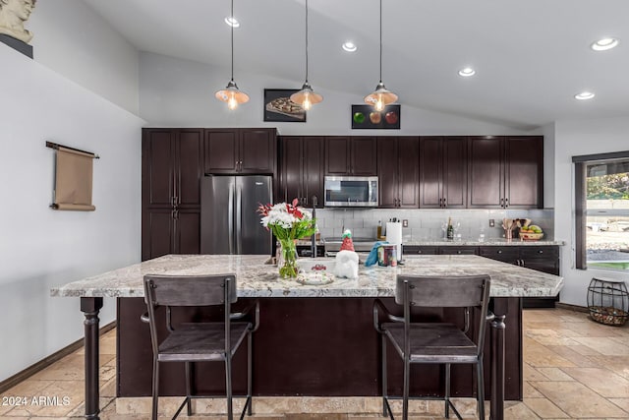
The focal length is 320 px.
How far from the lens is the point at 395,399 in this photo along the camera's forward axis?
1972mm

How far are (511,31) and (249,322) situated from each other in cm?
299

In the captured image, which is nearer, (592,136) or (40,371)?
(40,371)

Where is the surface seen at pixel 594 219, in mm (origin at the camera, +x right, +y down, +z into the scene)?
(3607, 127, 4125)

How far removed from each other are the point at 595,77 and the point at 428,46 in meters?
1.65

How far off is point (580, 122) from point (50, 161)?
600 cm

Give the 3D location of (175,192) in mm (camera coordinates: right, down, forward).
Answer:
(-1881, -239, 4324)

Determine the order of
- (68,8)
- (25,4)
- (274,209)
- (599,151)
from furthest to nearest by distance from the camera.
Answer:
1. (599,151)
2. (68,8)
3. (25,4)
4. (274,209)

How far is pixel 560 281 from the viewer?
1.75m

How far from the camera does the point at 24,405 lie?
217cm

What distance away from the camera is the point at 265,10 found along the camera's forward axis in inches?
120

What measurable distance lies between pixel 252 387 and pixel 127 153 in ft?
11.0

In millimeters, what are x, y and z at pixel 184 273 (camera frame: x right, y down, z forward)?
(-817, 401, 2006)

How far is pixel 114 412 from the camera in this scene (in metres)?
2.07

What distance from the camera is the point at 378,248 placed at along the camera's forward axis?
221 cm

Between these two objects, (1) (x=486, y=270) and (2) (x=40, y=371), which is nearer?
(1) (x=486, y=270)

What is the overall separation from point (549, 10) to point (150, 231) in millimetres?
4730

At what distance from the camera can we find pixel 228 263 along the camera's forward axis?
7.98ft

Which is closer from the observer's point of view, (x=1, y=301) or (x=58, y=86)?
(x=1, y=301)

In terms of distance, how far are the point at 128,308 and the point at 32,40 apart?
2.88 metres

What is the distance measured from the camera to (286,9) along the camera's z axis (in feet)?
9.72

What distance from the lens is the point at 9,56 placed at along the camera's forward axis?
8.02 ft

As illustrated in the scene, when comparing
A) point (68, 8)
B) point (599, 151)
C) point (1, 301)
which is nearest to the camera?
point (1, 301)
